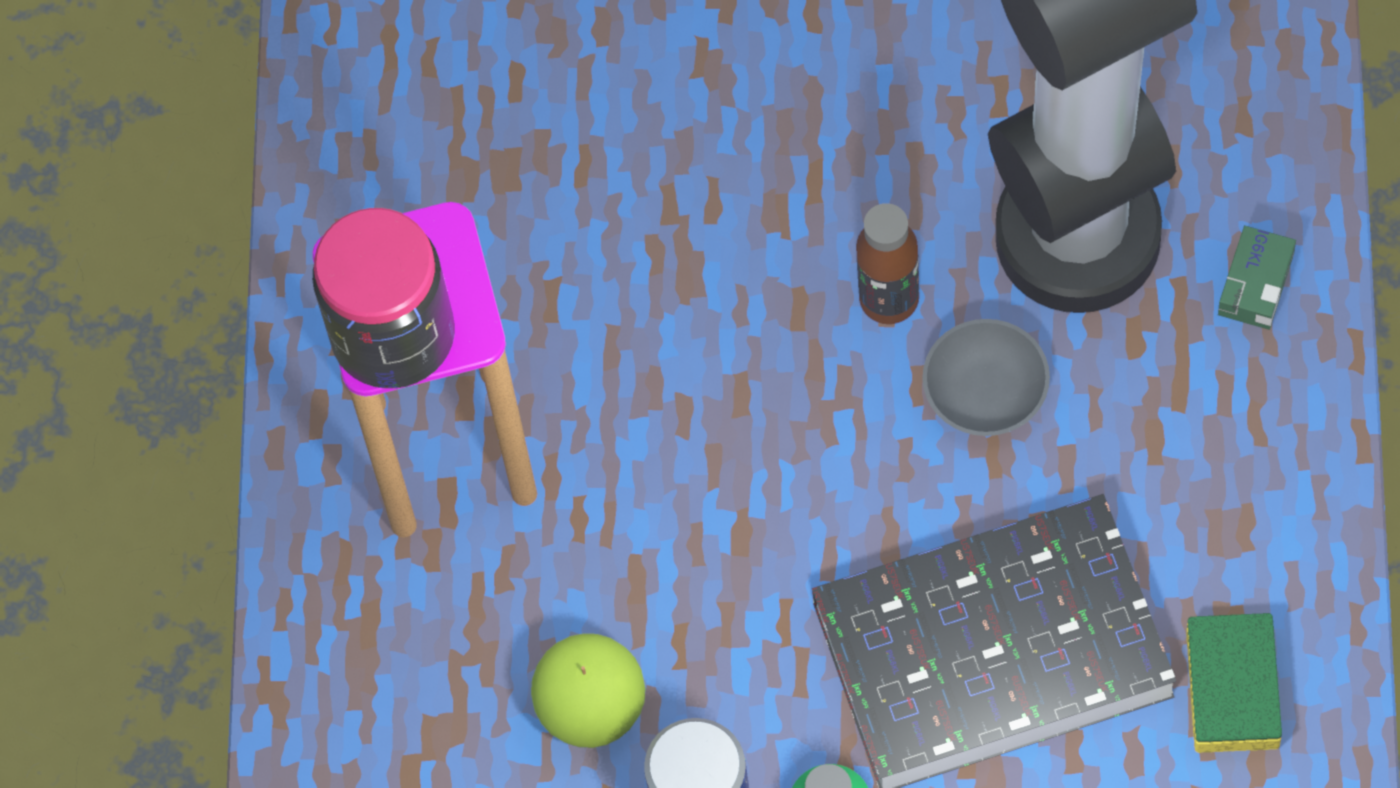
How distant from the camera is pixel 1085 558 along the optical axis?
334.1cm

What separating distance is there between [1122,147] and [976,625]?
1.107 ft

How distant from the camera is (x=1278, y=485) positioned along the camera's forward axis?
3.390 meters

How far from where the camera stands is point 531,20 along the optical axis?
3.559 metres

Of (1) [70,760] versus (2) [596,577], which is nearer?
(2) [596,577]

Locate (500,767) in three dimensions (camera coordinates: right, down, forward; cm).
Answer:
(-13.5, 25.3, 334.1)

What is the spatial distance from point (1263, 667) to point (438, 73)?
2.429 feet

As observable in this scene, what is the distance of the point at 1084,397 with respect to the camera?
3423 millimetres

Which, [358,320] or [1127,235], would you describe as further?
[1127,235]

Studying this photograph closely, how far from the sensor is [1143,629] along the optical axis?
3319 millimetres

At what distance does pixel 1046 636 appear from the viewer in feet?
10.896

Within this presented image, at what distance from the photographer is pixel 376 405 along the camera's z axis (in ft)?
10.500

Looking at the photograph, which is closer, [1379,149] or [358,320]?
[358,320]

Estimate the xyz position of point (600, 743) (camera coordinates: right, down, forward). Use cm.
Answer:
(-6.7, 23.4, 330.8)

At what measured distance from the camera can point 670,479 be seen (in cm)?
341.6

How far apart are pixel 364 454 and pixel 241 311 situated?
0.885m

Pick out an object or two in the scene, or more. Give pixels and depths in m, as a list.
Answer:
- bowl (986, 377): 3.428 m
- box (1256, 277): 3.424 m

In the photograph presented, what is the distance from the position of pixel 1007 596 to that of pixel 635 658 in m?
0.255
